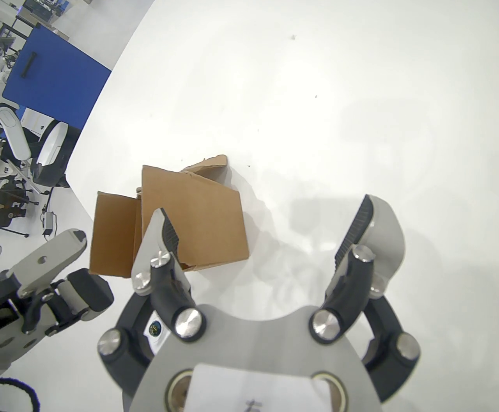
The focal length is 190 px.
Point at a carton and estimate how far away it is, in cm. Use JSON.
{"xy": [203, 210], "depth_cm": 17.2}
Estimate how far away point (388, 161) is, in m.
0.173
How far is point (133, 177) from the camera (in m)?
0.333
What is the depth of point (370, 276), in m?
0.073
